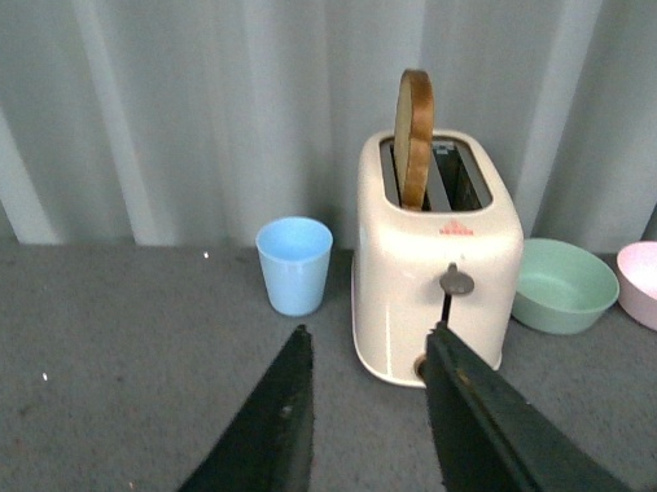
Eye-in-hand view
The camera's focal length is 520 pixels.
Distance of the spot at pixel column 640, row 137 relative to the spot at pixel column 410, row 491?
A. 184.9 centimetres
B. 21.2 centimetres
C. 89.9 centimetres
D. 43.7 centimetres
D
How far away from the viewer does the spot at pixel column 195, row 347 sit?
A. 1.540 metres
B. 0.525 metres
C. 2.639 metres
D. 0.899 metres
B
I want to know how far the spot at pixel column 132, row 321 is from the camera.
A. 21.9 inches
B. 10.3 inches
A
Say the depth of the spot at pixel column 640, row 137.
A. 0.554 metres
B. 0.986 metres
A
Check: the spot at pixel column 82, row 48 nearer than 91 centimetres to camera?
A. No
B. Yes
B
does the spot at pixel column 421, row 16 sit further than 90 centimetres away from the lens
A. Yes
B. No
B
